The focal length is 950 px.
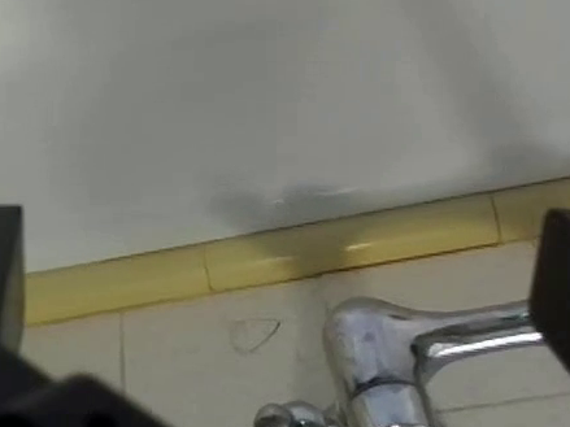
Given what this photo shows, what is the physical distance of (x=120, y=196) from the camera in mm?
519

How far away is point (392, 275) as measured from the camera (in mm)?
527

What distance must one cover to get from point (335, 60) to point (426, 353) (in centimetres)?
23.9

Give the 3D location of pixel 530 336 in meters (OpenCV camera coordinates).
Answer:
(0.085, 0.043, 0.370)

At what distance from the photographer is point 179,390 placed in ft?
1.593

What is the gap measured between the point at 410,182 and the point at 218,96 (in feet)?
0.381

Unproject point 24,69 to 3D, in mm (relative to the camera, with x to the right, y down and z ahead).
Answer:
(-162, -90, 576)

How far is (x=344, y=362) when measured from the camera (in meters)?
0.359

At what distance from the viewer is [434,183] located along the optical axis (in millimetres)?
525

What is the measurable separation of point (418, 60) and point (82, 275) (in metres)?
0.222

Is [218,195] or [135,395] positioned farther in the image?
[218,195]

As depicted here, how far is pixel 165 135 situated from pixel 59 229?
0.262 feet

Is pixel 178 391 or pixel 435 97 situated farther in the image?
pixel 435 97

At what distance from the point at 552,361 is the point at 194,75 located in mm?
242

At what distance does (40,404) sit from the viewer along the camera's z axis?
0.092 m

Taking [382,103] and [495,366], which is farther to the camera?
[382,103]

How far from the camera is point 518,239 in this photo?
53.2cm

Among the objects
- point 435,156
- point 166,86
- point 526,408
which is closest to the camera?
point 526,408

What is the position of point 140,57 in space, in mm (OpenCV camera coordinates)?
(-87, -95, 572)

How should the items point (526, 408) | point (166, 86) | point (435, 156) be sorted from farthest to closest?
1. point (166, 86)
2. point (435, 156)
3. point (526, 408)

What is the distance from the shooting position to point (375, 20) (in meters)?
0.571

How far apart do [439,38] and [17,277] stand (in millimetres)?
453

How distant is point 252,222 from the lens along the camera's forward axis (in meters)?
0.527
